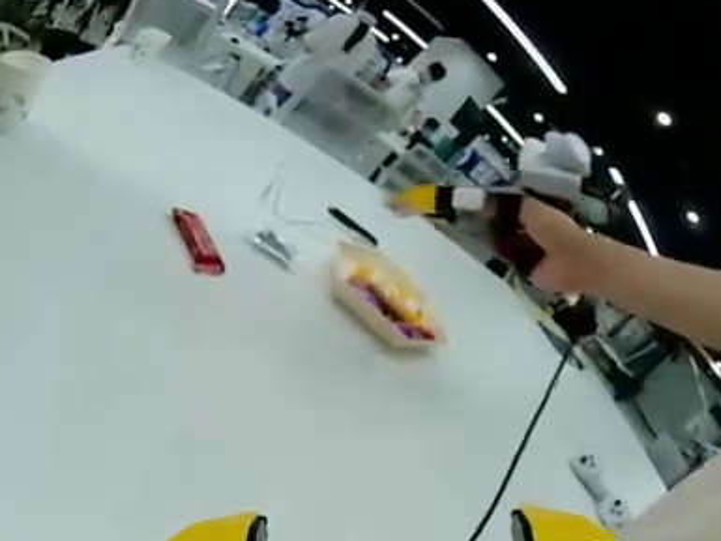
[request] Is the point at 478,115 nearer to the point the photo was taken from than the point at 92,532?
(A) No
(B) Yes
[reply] A
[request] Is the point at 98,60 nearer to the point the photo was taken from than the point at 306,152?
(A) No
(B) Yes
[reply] B
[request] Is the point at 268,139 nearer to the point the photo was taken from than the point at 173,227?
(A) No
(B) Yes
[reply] A
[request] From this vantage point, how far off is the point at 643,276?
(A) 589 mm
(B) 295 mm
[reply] B
